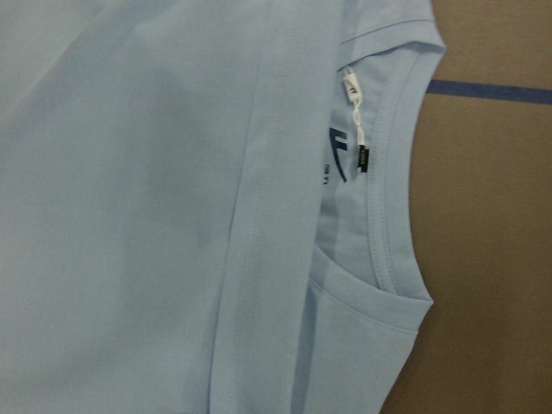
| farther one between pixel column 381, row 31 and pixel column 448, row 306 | pixel column 381, row 31 |
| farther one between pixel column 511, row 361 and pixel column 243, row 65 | pixel column 243, row 65 |
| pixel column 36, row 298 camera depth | 25.0 centimeters |
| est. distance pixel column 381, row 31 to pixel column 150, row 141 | 16.9 centimeters |
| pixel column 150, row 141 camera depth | 26.5 centimeters |
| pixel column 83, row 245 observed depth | 25.5 centimeters |
